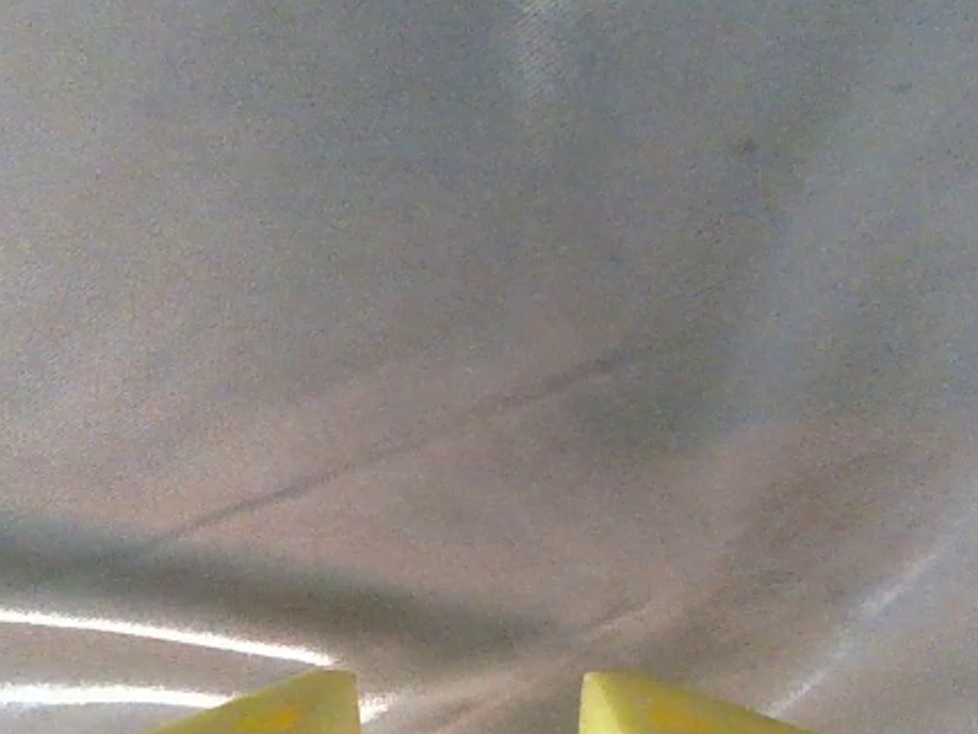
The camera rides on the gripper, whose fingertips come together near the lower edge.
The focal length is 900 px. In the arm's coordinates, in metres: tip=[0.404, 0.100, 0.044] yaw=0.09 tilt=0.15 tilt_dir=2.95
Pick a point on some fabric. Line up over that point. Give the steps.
Fabric: pixel (468, 265)
Spot straight below the gripper: (500, 546)
Error right in the picture ≈ -0.004 m
Error up in the picture ≈ 0.040 m
Picture right, in the arm's axes = (cos(yaw), sin(yaw)) = (cos(0.09), sin(0.09)) = (0.996, 0.090)
Picture up, in the arm's axes = (-sin(yaw), cos(yaw)) = (-0.090, 0.996)
Move = error right * picture right + error up * picture up = -0.004 * (0.996, 0.090) + 0.040 * (-0.090, 0.996) = (-0.008, 0.039) m
Goal = tip + move = (0.404, 0.100) + (-0.008, 0.039) = (0.396, 0.139) m
Distance to move = sqrt((-0.008)^2 + 0.039^2) = 0.040 m
Lined up to begin with (within 0.02 m)? 0.040 >= 0.02, so no
